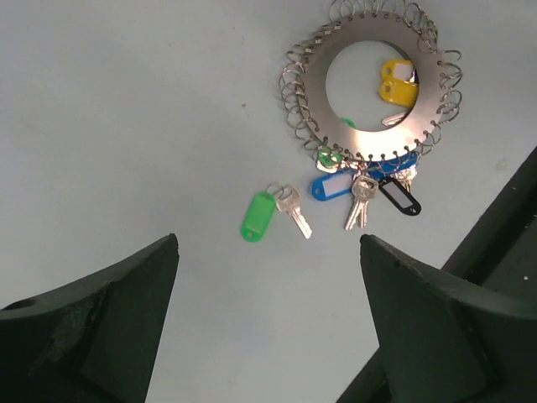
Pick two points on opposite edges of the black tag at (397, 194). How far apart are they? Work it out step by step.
Physical size ≈ 4.9 cm
Edges: (381, 178), (417, 214)
Apparent size = √((417 − 381)² + (214 − 178)²) = 51 px
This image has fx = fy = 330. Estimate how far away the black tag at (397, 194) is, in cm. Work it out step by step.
Distance from the camera = focal length × physical size / apparent size = 330 × 4.9 / 51 = 31.7 cm
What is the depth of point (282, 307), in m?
0.31
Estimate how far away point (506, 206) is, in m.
0.33
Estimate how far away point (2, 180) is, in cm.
29.7
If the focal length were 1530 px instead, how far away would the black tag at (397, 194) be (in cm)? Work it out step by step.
Distance from the camera = focal length × physical size / apparent size = 1530 × 4.9 / 51 = 147.0 cm
